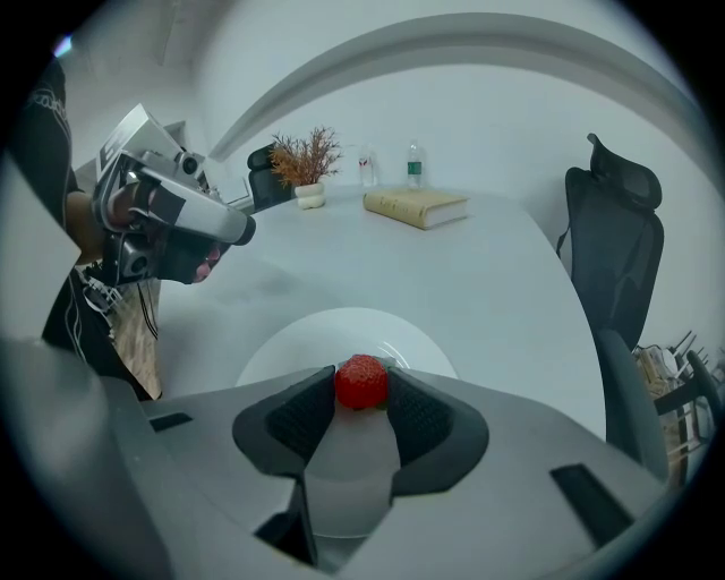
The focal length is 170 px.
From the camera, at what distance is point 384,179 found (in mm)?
824

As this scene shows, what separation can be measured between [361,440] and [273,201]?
1597 mm

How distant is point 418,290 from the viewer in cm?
18.0

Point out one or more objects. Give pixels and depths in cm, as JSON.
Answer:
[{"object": "strawberry", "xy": [360, 382], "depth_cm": 9.8}]

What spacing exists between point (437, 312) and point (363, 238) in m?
0.198

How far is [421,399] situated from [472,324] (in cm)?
9.8

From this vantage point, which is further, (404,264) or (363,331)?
(404,264)

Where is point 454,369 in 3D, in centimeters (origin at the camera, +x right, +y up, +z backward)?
(6.6, -5.9, -10.7)

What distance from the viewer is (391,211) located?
0.360 metres

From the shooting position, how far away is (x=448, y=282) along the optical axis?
184 mm

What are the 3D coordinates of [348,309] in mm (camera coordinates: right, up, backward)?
(-13, -20, -155)

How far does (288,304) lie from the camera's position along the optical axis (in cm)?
18.4

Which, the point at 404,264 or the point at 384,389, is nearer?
the point at 384,389

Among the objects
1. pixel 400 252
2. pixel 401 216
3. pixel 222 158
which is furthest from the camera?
pixel 222 158

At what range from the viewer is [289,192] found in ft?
3.756

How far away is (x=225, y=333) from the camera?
156 millimetres

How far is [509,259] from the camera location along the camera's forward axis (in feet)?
0.683

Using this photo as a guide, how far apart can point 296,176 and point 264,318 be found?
0.514m
